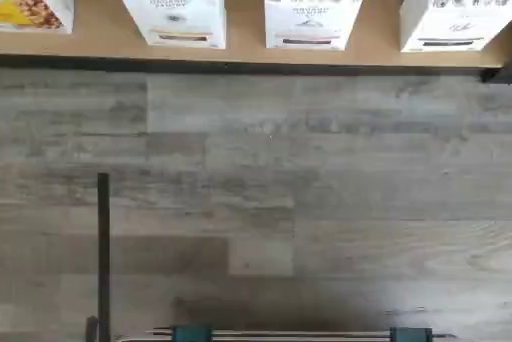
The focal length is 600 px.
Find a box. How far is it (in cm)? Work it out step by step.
Position in the image: (435, 25)
Edge pixels: (400, 25), (505, 25)
Size in the image = 505 - 400 = 105 px
True size ≈ 14.3 cm
Distance = focal length · true size / size in the image = 600 · 14.3 / 105 = 81.7 cm
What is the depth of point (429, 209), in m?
0.982
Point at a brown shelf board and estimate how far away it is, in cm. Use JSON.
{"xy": [106, 32], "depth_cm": 92.8}
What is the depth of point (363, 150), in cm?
98.6
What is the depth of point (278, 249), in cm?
98.6
